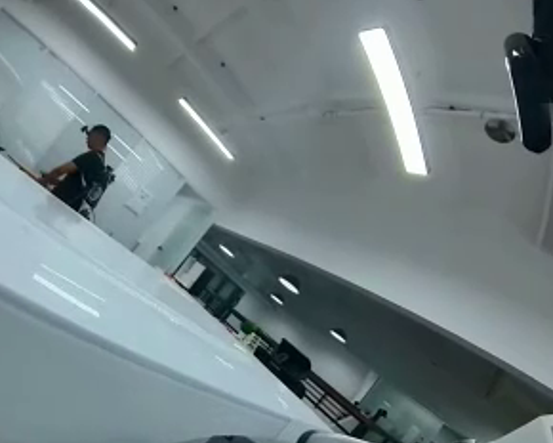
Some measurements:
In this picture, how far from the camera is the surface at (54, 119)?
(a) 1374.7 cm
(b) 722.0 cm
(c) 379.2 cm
(c) 379.2 cm
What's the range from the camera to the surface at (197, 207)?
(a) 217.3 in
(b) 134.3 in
(a) 217.3 in
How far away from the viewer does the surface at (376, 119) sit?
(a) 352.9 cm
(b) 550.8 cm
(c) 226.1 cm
(a) 352.9 cm
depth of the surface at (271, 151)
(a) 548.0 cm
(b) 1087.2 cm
(a) 548.0 cm
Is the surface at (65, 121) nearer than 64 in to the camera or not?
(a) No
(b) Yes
(a) No
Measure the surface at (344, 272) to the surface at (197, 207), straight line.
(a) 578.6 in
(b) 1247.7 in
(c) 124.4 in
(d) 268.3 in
(c) 124.4 in
